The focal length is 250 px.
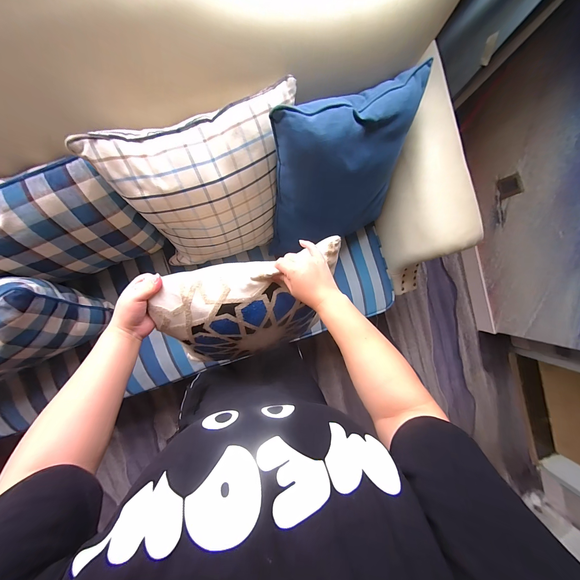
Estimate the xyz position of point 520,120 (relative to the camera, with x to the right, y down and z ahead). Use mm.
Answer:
(895, -660, 963)

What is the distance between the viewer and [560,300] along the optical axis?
43.40 inches

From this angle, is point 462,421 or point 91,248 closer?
point 91,248

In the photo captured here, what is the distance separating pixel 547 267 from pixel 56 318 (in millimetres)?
1822

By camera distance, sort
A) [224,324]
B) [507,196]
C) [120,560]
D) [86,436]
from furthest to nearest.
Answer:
[507,196] > [224,324] > [86,436] > [120,560]

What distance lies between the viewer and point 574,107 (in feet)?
2.665

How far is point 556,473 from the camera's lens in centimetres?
179.3

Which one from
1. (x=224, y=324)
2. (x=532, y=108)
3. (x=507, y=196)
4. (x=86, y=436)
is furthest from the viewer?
(x=507, y=196)

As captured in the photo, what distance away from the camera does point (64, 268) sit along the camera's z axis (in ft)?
2.283

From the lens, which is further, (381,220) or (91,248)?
(381,220)

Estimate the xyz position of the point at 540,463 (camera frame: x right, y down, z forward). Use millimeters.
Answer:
(1898, 1310, 1874)

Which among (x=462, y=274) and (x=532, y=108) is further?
(x=462, y=274)

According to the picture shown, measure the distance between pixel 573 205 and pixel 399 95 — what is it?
2.848 ft

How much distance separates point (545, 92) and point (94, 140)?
1373mm

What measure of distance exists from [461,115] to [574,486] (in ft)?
8.137

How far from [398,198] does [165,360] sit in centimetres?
100.5

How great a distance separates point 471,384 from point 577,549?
1247 millimetres

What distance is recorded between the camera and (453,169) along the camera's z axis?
73.6cm

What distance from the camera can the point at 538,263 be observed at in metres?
1.128

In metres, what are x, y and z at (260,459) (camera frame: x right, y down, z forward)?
(-0.027, 0.158, 0.230)

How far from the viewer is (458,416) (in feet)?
5.522

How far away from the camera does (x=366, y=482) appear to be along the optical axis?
0.686 ft

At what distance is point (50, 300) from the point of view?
0.615 m
